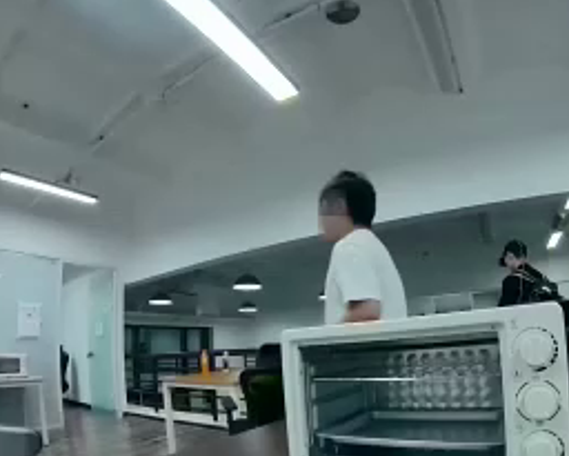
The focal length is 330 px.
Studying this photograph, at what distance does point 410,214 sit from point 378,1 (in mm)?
1801

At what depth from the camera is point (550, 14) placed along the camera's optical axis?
1974 mm

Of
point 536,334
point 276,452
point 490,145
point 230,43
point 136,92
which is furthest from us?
point 136,92

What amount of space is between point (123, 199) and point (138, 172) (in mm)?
1073

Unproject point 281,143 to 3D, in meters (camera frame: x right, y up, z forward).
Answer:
(-0.053, 0.970, 3.984)

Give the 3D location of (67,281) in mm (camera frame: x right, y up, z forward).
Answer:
(-4728, -937, 7014)

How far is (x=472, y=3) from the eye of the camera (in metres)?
2.13

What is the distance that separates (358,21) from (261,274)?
3.84 meters

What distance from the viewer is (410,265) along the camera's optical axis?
459.0 centimetres

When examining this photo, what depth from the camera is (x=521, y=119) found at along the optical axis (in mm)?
2535

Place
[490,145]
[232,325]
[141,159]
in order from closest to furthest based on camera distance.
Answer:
[490,145], [141,159], [232,325]

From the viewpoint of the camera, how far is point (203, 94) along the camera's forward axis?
3.58 meters

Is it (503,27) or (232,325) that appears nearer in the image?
(503,27)

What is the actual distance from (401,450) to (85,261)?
617.3 centimetres

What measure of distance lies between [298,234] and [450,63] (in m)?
2.22

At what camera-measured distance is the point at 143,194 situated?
219.88 inches

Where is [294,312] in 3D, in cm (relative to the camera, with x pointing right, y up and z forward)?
(12.3, -125.3, 495.8)

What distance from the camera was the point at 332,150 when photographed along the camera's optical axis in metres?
3.60

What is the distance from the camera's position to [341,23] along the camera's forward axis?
6.295 ft

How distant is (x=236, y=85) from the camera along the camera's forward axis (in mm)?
3445

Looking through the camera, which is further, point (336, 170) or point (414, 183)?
point (336, 170)

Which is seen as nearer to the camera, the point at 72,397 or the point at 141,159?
the point at 141,159

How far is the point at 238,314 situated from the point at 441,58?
462.5 cm
